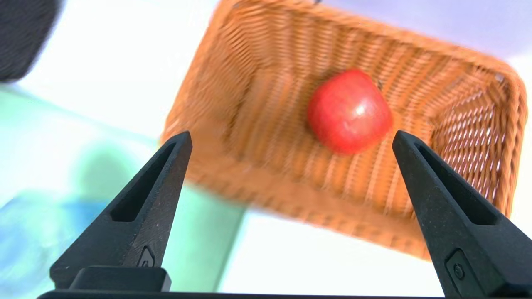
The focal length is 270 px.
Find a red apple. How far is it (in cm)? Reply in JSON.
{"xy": [350, 112], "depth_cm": 25.8}
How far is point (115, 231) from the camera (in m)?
0.07
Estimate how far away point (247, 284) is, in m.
0.29
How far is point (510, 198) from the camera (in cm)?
22.0
